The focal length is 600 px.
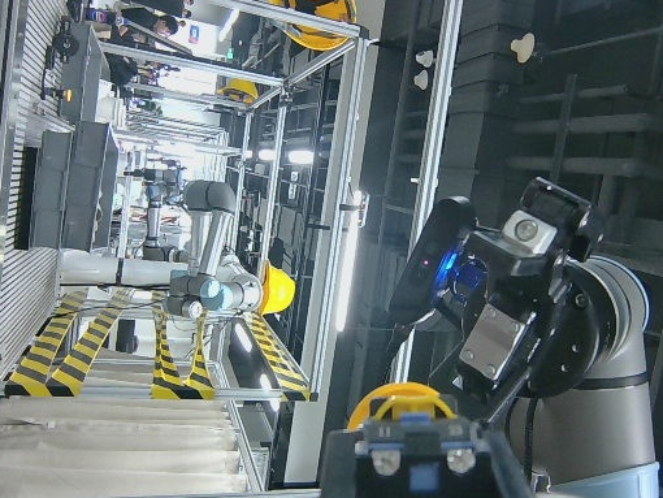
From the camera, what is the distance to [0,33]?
156.6 centimetres

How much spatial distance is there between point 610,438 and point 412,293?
0.17 metres

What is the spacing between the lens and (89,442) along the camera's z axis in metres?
2.71

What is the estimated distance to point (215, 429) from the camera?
3.01 m

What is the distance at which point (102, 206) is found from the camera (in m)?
1.94

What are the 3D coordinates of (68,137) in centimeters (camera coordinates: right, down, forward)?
(-75.8, -32.3, 179.3)

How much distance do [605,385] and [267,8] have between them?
5.188 feet

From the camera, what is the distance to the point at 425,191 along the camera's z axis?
1.29m

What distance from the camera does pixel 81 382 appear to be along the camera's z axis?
1.75 metres

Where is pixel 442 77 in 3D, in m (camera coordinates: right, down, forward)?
(0.231, -0.357, 1.243)

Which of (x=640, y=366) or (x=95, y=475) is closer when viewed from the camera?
(x=640, y=366)

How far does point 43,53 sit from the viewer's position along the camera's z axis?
1.87 m

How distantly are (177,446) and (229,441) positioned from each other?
0.25 meters

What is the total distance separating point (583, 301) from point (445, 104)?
3.343ft

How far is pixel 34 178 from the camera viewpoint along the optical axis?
1789 mm

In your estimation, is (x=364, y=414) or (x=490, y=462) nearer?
(x=490, y=462)

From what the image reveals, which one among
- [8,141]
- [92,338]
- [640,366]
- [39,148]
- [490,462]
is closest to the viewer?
[490,462]

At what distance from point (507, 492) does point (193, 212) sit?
2.53 meters

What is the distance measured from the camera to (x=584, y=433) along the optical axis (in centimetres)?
39.8

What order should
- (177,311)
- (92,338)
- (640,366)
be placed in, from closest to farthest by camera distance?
(640,366) < (92,338) < (177,311)

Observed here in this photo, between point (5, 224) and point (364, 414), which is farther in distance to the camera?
point (5, 224)

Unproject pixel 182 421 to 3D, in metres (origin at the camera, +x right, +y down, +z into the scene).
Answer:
(-0.731, 0.853, 3.021)

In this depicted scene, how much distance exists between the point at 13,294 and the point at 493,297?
1873 millimetres
